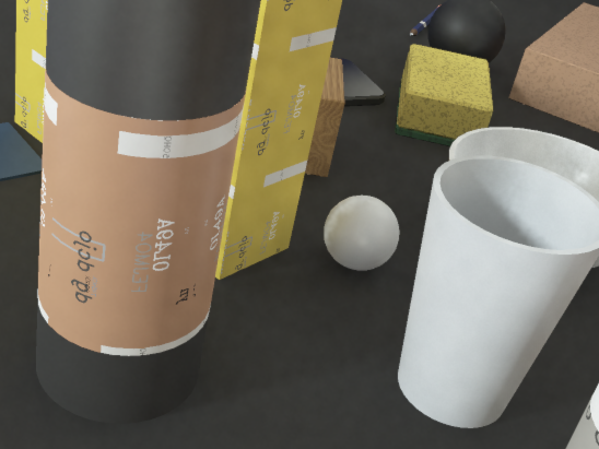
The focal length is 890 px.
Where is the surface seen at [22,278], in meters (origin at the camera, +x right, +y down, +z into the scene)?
(-0.143, 0.028, 0.456)

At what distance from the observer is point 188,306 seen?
36.8 cm

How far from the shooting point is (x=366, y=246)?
49.2cm

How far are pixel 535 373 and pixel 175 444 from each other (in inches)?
7.73

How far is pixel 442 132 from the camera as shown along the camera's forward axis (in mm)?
667

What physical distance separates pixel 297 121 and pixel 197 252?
0.442 feet

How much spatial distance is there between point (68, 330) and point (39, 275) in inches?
1.08

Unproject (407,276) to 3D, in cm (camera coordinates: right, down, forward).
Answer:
(6.2, 3.0, 52.2)

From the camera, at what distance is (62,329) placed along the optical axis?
36.6 centimetres

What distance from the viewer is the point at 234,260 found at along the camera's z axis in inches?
19.14

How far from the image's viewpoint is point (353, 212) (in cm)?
49.4

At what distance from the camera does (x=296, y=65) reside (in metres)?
0.44

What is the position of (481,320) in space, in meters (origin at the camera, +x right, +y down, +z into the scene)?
(0.077, 0.041, 0.384)

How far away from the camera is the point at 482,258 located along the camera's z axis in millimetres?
367

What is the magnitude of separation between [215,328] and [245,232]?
5.7 centimetres

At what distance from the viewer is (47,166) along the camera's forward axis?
0.34 meters
